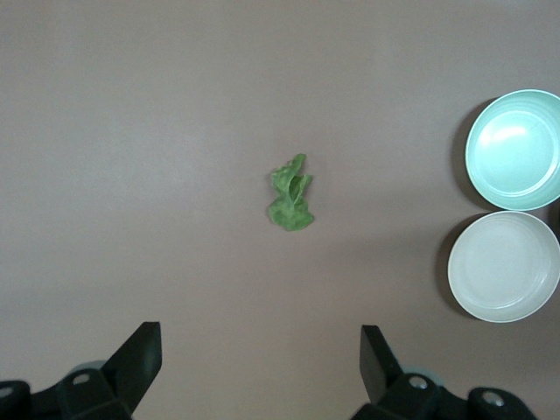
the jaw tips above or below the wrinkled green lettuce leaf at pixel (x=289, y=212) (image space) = below
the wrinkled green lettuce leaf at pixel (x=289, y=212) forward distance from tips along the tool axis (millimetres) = 390
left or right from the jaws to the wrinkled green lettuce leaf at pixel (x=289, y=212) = right
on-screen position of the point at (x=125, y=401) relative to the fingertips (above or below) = below
